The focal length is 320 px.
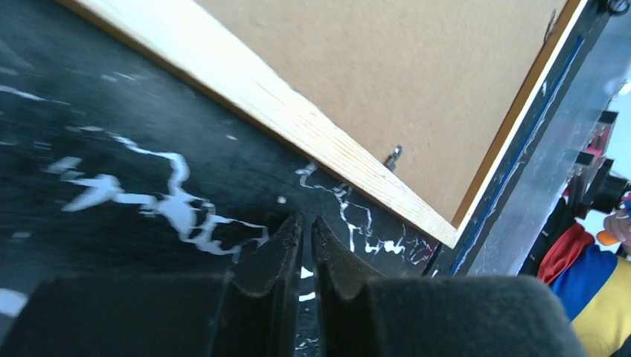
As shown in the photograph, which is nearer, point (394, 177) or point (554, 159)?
point (394, 177)

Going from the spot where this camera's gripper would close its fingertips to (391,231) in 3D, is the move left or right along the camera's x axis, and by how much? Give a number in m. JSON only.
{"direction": "right", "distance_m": 0.059}

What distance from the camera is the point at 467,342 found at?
0.03 metres

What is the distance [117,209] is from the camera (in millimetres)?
96

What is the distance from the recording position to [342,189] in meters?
0.17

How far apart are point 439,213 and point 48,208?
9.87 inches

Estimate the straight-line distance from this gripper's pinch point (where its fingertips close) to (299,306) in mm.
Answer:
61

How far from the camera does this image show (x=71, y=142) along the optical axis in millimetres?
82

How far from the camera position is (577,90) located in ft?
1.50

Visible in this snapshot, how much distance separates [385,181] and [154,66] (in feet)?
0.41

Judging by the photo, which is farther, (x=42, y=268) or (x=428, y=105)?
(x=428, y=105)

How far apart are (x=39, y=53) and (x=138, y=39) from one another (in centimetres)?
2.1

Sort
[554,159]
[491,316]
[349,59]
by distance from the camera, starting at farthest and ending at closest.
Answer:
[554,159]
[349,59]
[491,316]

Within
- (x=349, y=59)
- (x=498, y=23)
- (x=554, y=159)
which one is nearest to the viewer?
(x=349, y=59)

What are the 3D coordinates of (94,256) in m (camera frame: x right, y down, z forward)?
(-0.065, 0.023, 0.096)

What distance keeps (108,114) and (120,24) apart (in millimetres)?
24

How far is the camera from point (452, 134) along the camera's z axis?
0.23m

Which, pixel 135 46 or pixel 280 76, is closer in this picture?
pixel 135 46

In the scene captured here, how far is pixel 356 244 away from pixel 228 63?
13.7cm

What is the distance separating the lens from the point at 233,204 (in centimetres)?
12.4

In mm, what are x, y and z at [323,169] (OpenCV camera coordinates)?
(6, -6, 151)

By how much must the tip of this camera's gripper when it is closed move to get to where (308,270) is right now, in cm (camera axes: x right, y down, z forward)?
(0.2, 3.0, 2.3)

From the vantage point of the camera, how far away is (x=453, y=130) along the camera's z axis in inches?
8.88

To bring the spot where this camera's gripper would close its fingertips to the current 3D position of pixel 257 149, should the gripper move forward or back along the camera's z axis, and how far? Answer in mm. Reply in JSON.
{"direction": "back", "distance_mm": 28}

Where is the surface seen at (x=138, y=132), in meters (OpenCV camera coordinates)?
(-0.049, -0.014, 0.092)

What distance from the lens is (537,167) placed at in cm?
46.3

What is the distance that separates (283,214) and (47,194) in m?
0.09
